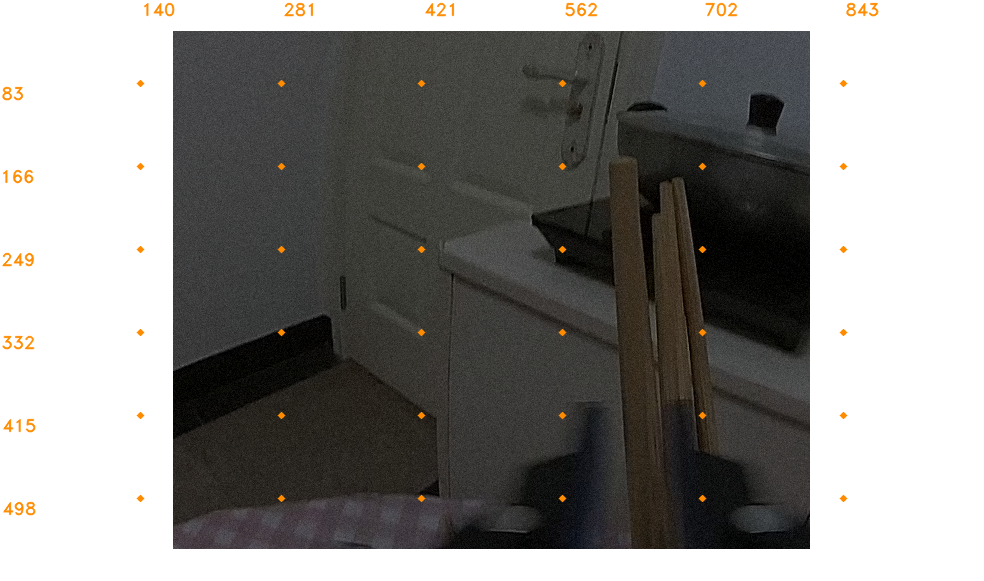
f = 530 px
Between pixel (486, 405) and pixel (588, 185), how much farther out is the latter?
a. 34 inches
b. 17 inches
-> b
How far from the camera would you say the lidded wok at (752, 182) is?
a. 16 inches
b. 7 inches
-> a
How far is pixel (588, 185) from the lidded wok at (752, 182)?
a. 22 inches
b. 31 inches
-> a
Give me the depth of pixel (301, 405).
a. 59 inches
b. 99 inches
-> a
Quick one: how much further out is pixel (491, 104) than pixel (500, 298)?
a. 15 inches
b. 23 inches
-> b
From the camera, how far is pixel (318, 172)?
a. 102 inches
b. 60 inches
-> b
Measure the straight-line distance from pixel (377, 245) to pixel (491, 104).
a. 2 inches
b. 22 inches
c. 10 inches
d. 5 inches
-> b
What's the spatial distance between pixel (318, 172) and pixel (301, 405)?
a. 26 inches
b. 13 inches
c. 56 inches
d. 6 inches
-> a
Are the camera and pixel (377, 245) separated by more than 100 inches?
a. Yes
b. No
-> b
